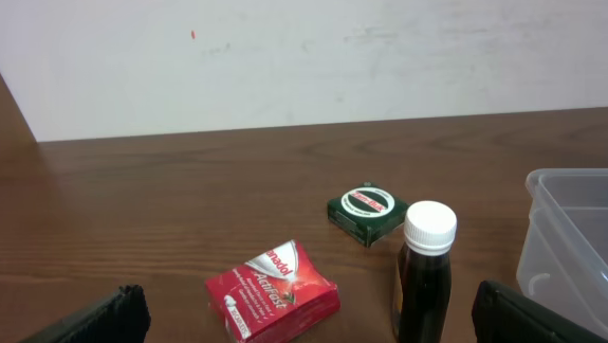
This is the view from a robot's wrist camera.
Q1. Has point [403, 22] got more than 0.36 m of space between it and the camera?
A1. Yes.

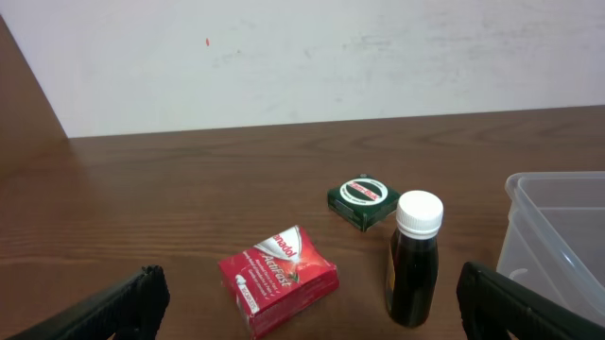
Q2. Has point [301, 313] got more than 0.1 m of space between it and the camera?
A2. Yes.

